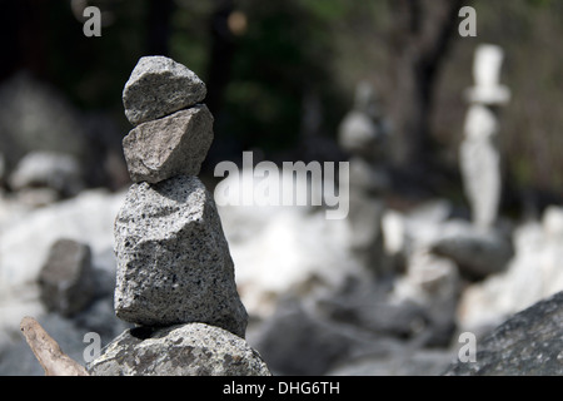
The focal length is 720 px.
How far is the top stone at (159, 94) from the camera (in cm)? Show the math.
Edges: (122, 91), (206, 91)
True size ≈ 29.0 cm
Apparent size = 206 - 122 = 84 px
Depth = focal length × true size / apparent size = 720 × 29.0 / 84 = 248.6 cm
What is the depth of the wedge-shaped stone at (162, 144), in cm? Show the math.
Edges: (125, 162), (213, 135)
True size ≈ 31.7 cm
Apparent size = √((213 - 125)² + (162 - 135)²) = 92 px
Depth = focal length × true size / apparent size = 720 × 31.7 / 92 = 248.1 cm
